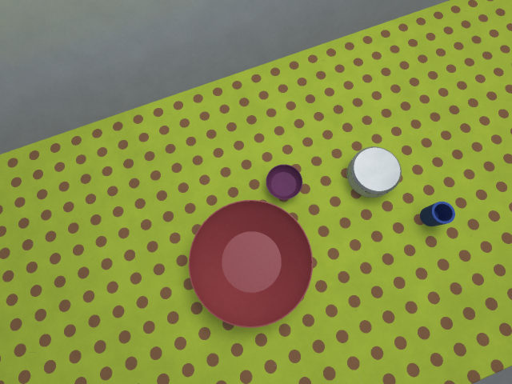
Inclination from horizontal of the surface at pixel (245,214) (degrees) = 45
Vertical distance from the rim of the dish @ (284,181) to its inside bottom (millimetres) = 15
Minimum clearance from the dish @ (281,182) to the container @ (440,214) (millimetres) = 208
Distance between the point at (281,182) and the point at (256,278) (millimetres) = 169
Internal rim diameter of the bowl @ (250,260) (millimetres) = 185
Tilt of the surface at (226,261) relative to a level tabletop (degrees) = 1
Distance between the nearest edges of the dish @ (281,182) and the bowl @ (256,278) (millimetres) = 37
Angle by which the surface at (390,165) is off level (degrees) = 0
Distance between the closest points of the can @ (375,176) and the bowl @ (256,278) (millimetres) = 125
